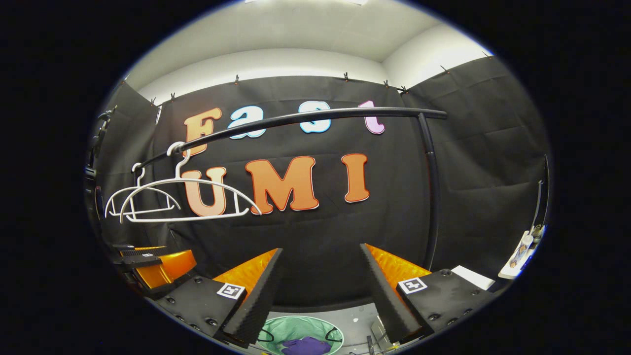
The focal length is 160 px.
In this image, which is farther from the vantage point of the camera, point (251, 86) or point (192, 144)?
point (251, 86)

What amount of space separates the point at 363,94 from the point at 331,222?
104.2 cm

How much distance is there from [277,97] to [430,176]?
1016mm

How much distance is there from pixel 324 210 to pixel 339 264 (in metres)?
0.451

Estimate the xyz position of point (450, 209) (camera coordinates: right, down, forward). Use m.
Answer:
(0.996, 0.242, 0.837)

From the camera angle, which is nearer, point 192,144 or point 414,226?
point 192,144

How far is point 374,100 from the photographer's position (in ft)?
3.231

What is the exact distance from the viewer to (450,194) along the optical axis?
83.8 centimetres

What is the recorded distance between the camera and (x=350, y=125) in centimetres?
90.9

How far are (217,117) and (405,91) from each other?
1517 millimetres

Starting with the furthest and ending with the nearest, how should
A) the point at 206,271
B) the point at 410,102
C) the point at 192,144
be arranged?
the point at 410,102, the point at 206,271, the point at 192,144

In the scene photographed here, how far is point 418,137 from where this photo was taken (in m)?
0.979

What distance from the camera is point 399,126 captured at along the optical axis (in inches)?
37.90

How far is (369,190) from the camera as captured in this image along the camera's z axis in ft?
2.994

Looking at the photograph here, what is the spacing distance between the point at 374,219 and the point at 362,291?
74.5cm

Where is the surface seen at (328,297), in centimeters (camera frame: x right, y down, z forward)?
(9.3, 102.5, 90.0)

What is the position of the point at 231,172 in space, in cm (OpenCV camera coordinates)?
(-47.0, -5.6, 78.2)

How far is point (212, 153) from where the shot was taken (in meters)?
0.759

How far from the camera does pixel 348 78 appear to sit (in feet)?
3.427

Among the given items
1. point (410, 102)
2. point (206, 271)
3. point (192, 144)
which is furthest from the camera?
point (410, 102)

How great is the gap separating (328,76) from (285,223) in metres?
1.286

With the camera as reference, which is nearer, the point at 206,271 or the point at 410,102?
the point at 206,271

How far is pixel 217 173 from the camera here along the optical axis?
0.761m
